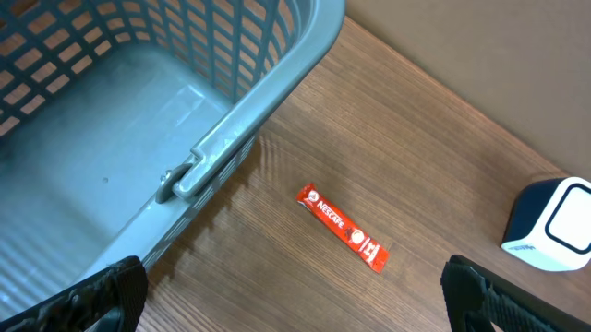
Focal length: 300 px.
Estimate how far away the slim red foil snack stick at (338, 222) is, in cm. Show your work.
True span ~ 15.7 cm
Edge pixels: (302, 189), (384, 264)
Span in the image = sqrt((384 - 302)**2 + (264 - 189)**2) = 111 px
Distance from the camera = focal length * true span / span in the image = 300 * 15.7 / 111 = 42.4 cm
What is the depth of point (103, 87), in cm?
39.2
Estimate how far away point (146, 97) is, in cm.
39.9
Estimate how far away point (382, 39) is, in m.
0.521
